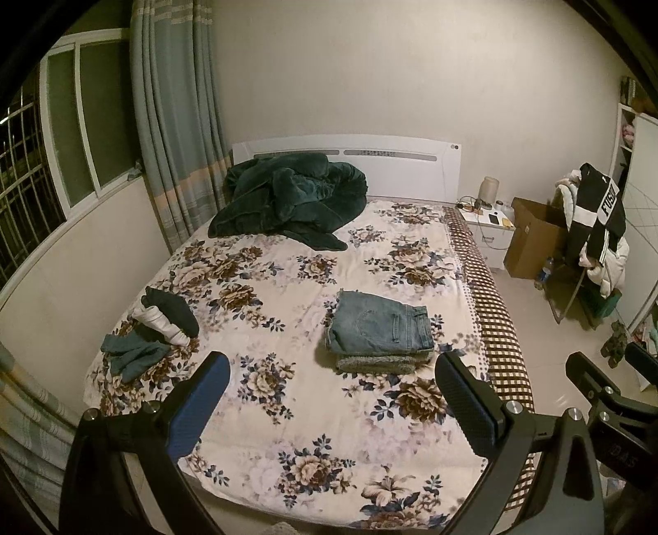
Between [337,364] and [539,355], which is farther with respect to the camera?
[539,355]

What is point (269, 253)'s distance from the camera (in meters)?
1.279

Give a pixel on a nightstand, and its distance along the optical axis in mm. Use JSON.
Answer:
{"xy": [489, 226], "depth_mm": 1588}

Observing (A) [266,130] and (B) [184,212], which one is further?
(A) [266,130]

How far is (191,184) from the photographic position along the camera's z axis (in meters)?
1.584

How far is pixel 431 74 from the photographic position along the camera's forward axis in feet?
4.115

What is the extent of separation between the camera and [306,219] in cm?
134.4

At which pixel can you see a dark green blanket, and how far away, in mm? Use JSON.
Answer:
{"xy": [287, 197], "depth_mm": 1338}

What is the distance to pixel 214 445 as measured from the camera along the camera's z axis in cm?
57.4

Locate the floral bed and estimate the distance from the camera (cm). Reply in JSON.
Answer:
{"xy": [287, 431], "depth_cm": 62.3}

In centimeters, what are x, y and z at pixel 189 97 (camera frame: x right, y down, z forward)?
(-102.1, -131.7, 127.5)

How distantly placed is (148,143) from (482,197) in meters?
2.462

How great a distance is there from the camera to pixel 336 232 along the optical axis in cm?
142.5

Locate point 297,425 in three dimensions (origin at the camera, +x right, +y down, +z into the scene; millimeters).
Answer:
(-93, 426, 638)

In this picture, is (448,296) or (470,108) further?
(470,108)

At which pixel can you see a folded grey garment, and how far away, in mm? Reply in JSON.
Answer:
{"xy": [378, 362], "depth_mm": 717}

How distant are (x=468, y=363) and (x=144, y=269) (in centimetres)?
185.2

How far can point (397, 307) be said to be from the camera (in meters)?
0.819

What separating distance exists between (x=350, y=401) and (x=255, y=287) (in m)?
0.650

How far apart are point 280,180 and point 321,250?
510mm

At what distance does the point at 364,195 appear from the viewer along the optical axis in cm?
174.0

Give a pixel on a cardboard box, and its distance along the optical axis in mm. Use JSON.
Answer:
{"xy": [530, 238], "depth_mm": 1513}
